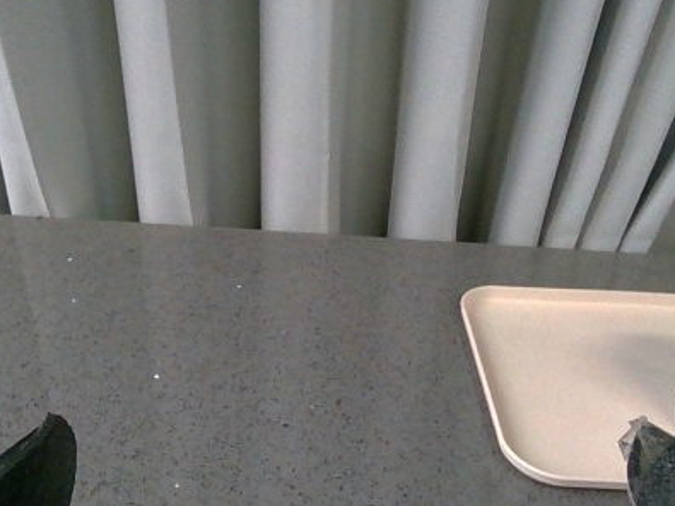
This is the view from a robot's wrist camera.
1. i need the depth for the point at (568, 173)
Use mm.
Around 667mm.
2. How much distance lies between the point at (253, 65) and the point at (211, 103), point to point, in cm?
Around 5.4cm.
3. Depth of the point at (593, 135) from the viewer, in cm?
Around 63.6cm.
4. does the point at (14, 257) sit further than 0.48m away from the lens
Yep.
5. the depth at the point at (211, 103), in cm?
Around 65.4cm.
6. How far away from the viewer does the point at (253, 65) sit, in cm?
Around 64.1cm.
